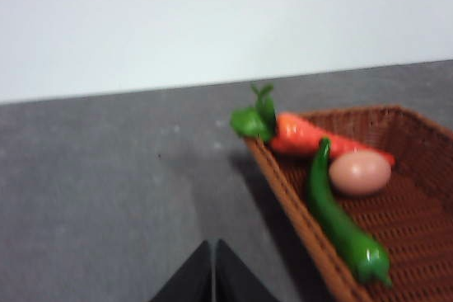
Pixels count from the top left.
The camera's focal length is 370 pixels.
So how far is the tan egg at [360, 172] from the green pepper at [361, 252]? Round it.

roughly 4 inches

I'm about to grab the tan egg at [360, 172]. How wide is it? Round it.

roughly 2 inches

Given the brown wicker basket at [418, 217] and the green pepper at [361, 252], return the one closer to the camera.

the green pepper

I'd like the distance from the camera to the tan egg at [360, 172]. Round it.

roughly 14 inches

